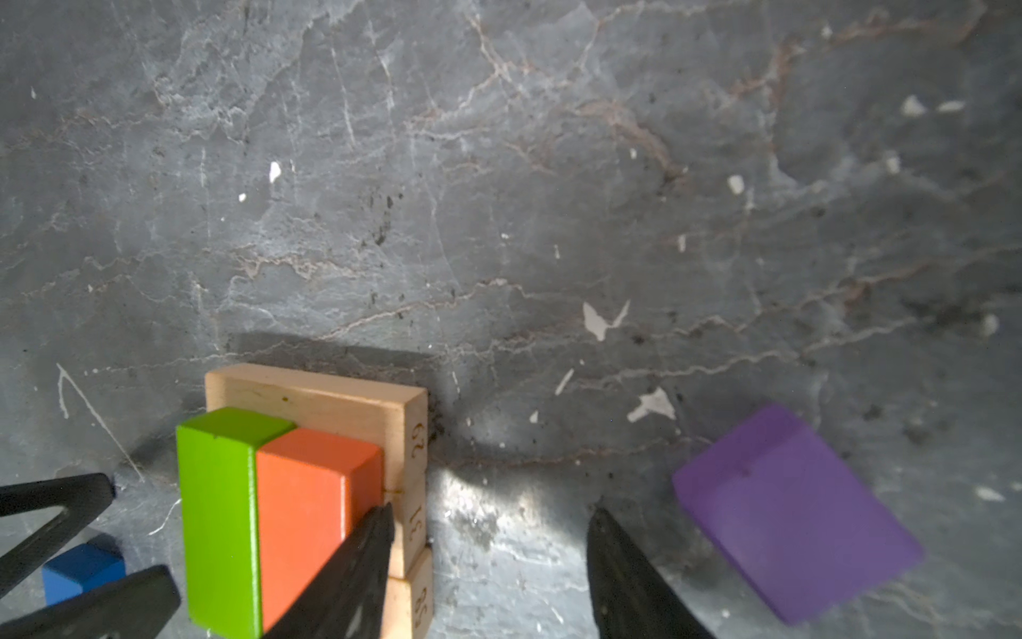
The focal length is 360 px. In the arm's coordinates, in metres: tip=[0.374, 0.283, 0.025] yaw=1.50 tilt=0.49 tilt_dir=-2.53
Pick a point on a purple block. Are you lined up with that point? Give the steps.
Purple block: pixel (772, 496)
Going straight down, the gripper lands at: (499, 497)
Gap right in the image ≈ 0.062 m
Gap up in the image ≈ 0.019 m
Image right, in the arm's axes = (cos(yaw), sin(yaw)) = (cos(1.50), sin(1.50)) = (0.071, 0.997)
Image up, in the arm's axes = (-sin(yaw), cos(yaw)) = (-0.997, 0.071)
Move = gap right · image right + gap up · image up = 0.062 · (0.071, 0.997) + 0.019 · (-0.997, 0.071) = (-0.015, 0.063) m
Goal = tip + move = (0.374, 0.283) + (-0.015, 0.063) = (0.359, 0.346) m
Distance to move = √((-0.015)² + 0.063²) = 0.065 m
Lined up (within 0.02 m)? 0.065 ≥ 0.02, so no
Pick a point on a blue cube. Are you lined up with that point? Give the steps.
Blue cube: pixel (87, 566)
Going straight down, the gripper lands at: (499, 497)
Gap right in the image ≈ -0.192 m
Gap up in the image ≈ -0.061 m
Image right, in the arm's axes = (cos(yaw), sin(yaw)) = (cos(1.50), sin(1.50)) = (0.071, 0.997)
Image up, in the arm's axes = (-sin(yaw), cos(yaw)) = (-0.997, 0.071)
Move = gap right · image right + gap up · image up = -0.192 · (0.071, 0.997) + (-0.061) · (-0.997, 0.071) = (0.047, -0.196) m
Goal = tip + move = (0.374, 0.283) + (0.047, -0.196) = (0.421, 0.087) m
Distance to move = √(0.047² + (-0.196)²) = 0.202 m
Lined up (within 0.02 m)? 0.202 ≥ 0.02, so no
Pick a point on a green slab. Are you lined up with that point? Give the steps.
Green slab: pixel (221, 437)
Going straight down, the gripper lands at: (499, 497)
Gap right in the image ≈ -0.069 m
Gap up in the image ≈ 0.020 m
Image right, in the arm's axes = (cos(yaw), sin(yaw)) = (cos(1.50), sin(1.50)) = (0.071, 0.997)
Image up, in the arm's axes = (-sin(yaw), cos(yaw)) = (-0.997, 0.071)
Move = gap right · image right + gap up · image up = -0.069 · (0.071, 0.997) + 0.020 · (-0.997, 0.071) = (-0.025, -0.067) m
Goal = tip + move = (0.374, 0.283) + (-0.025, -0.067) = (0.349, 0.216) m
Distance to move = √((-0.025)² + (-0.067)²) = 0.072 m
Lined up (within 0.02 m)? 0.072 ≥ 0.02, so no
